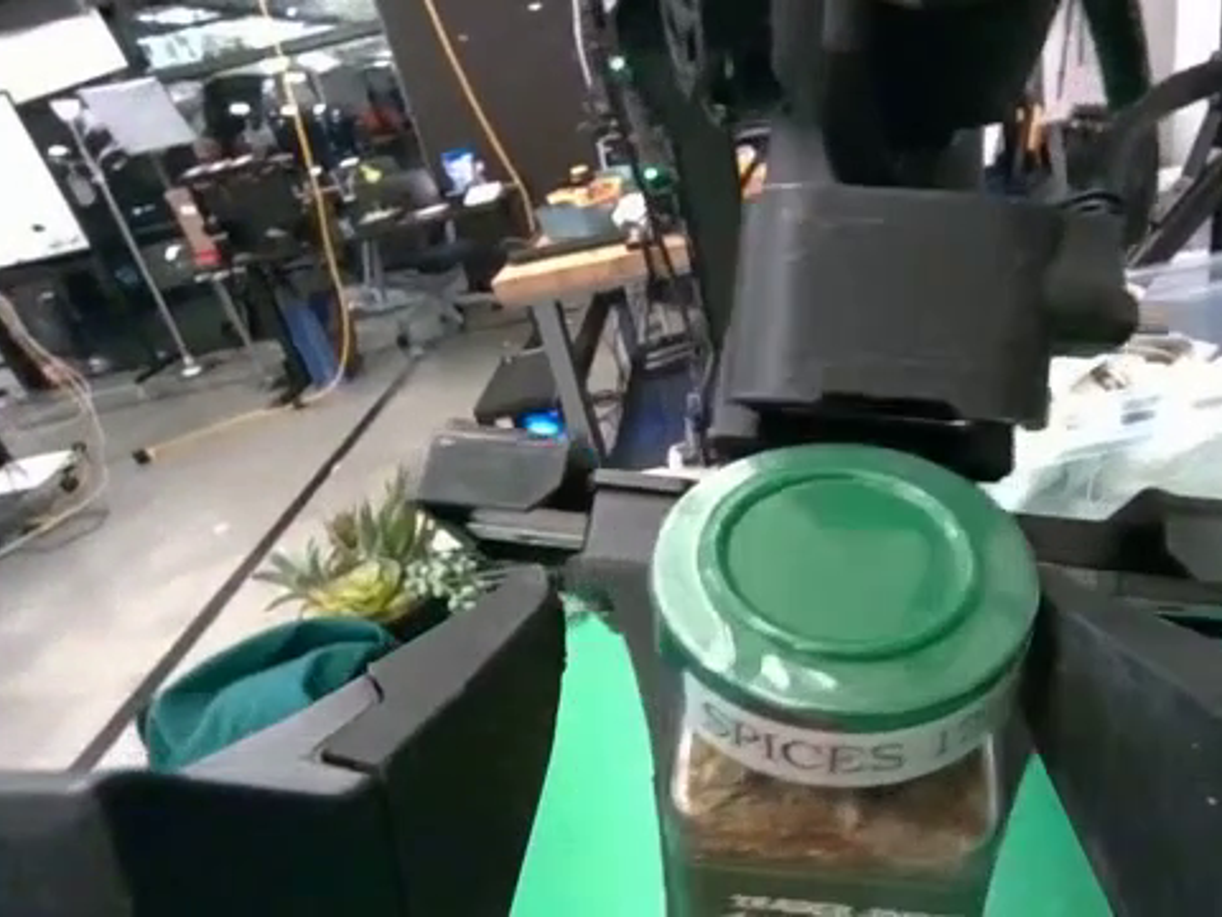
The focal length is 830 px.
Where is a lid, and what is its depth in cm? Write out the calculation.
Position in the image: (843, 576)
Endpoints: (656, 540), (1028, 626)
Size in pixels = √((1028 - 656)² + (626 - 540)²) = 382 px
True size ≈ 4.4 cm
Distance = focal length · true size / size in pixels = 830 · 4.4 / 382 = 9.6 cm
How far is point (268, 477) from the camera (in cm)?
361.2
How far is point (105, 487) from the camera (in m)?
3.90
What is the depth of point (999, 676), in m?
0.09
